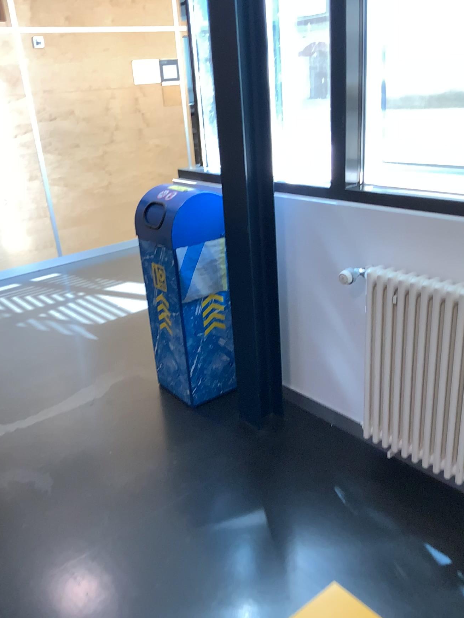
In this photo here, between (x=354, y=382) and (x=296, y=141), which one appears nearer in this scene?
(x=296, y=141)

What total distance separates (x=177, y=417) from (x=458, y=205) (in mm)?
1664

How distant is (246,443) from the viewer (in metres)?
2.60

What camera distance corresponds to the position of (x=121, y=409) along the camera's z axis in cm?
295

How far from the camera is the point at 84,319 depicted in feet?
13.9

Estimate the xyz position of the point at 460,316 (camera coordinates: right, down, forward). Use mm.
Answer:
(764, 25, 1874)

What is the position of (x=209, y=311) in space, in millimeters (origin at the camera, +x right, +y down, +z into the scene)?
(-114, 12, 2820)

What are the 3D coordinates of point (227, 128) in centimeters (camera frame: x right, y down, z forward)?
(-2, -72, 226)

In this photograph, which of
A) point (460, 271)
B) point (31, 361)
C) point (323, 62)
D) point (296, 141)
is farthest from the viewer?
point (31, 361)

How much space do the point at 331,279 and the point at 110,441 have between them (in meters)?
1.28

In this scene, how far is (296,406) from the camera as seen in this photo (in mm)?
2833

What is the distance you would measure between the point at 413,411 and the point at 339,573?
66 cm

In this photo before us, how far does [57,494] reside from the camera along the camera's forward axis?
235 cm

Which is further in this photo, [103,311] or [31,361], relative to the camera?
[103,311]

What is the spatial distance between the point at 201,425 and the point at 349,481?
0.80 metres

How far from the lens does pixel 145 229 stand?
8.71 ft

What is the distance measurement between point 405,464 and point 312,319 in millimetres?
745

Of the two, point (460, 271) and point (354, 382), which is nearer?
point (460, 271)

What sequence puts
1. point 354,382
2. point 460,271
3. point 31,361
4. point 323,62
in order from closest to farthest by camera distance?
point 460,271 < point 323,62 < point 354,382 < point 31,361

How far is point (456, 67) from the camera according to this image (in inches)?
77.0

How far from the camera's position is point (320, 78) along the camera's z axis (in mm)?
2133

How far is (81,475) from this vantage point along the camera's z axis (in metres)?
2.45

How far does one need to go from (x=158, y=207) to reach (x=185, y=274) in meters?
0.33
